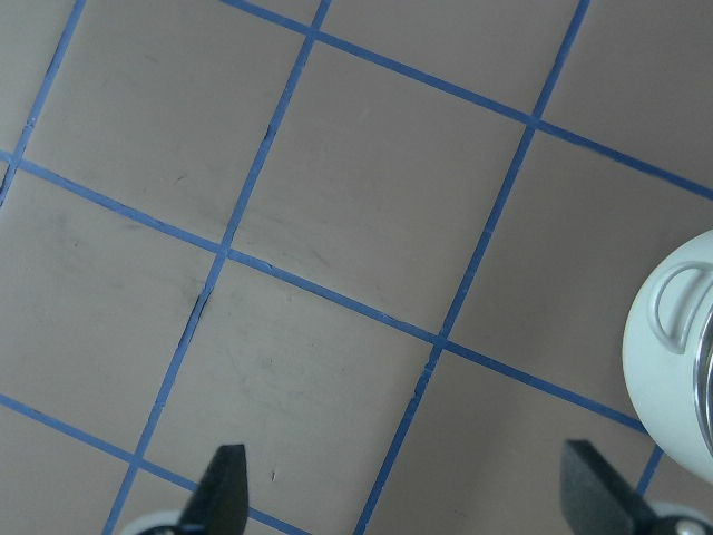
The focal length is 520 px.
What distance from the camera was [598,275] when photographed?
508 mm

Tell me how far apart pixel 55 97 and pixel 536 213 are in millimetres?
507

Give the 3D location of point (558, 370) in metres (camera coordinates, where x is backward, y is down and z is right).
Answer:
(-0.510, 0.103, 0.195)

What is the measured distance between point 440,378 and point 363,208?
18.7cm

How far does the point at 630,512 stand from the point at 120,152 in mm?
547

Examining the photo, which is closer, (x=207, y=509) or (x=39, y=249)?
(x=207, y=509)

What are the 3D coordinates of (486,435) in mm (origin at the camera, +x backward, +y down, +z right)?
(-514, 168, 125)

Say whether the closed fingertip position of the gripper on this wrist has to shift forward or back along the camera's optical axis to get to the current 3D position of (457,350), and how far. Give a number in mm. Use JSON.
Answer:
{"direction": "forward", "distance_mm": 355}

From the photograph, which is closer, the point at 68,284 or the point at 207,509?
the point at 207,509

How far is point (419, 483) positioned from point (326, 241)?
26.1cm

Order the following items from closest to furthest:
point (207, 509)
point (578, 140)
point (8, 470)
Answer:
1. point (207, 509)
2. point (578, 140)
3. point (8, 470)

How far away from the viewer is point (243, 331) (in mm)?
526

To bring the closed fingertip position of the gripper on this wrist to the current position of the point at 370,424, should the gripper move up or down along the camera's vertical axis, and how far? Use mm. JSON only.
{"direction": "down", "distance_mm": 101}

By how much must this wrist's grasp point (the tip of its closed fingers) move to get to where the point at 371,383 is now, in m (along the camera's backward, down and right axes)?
(-0.359, 0.060, -0.002)

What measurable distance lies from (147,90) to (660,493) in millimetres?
655

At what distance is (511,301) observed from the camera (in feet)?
1.68

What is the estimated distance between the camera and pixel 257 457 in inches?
20.73

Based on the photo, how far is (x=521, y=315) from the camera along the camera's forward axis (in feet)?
1.68

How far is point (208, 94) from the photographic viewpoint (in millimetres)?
525

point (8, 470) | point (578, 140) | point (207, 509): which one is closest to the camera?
point (207, 509)

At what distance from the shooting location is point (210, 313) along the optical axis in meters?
0.53

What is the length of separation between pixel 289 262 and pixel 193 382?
0.16 metres

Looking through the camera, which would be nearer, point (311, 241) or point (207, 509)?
point (207, 509)

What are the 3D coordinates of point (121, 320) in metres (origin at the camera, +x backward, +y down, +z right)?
(-0.532, 0.056, -0.247)

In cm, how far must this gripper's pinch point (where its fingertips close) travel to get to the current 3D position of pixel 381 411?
37.0

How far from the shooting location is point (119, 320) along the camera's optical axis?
20.96 inches

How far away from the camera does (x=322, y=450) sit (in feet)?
1.72
